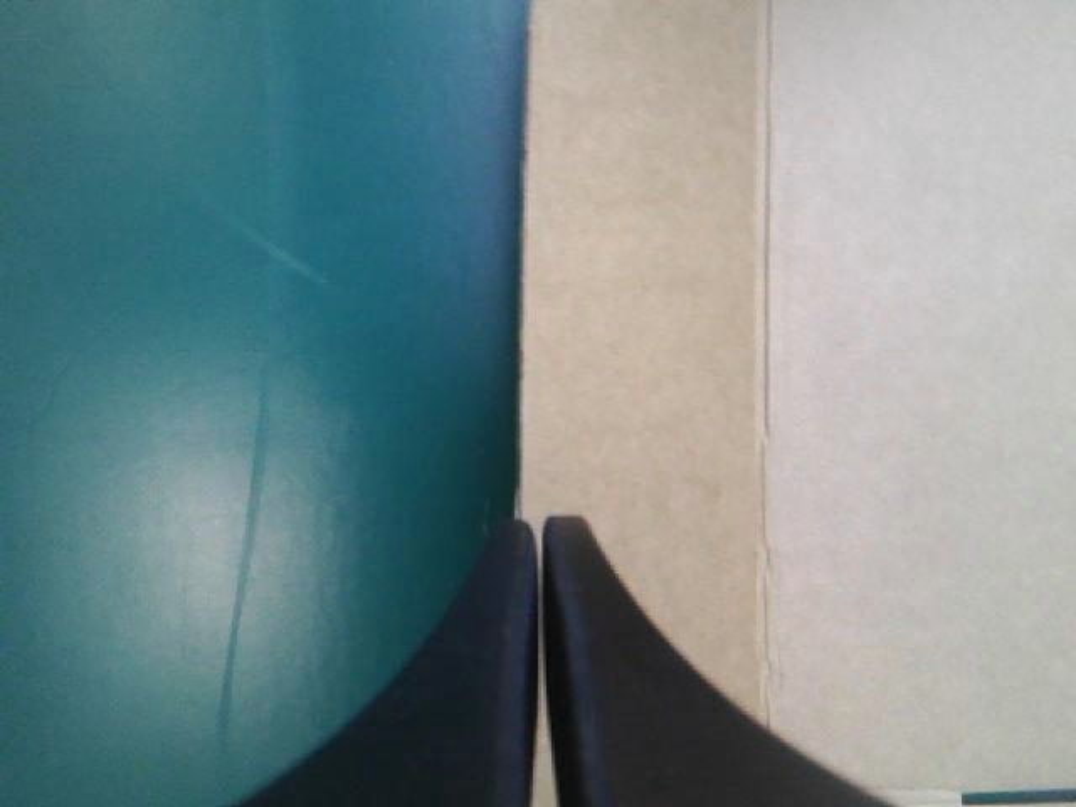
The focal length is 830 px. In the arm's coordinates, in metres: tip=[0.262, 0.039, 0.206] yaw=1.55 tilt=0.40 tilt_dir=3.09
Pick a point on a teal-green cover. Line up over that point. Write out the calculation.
Teal-green cover: pixel (259, 200)
Where the gripper would land: (532, 480)
Gap right in the picture ≈ -0.082 m
Gap up in the picture ≈ 0.089 m
Picture right, in the arm's axes = (cos(yaw), sin(yaw)) = (cos(1.55), sin(1.55)) = (0.021, 1.000)
Picture up, in the arm's axes = (-sin(yaw), cos(yaw)) = (-1.000, 0.021)
Move = gap right × picture right + gap up × picture up = -0.082 × (0.021, 1.000) + 0.089 × (-1.000, 0.021) = (-0.091, -0.080) m
Goal = tip + move = (0.262, 0.039) + (-0.091, -0.080) = (0.171, -0.041) m
Distance to move = √((-0.091)² + (-0.080)²) = 0.121 m
Lined up to begin with (within 0.02 m)? 0.121 ≥ 0.02, so no
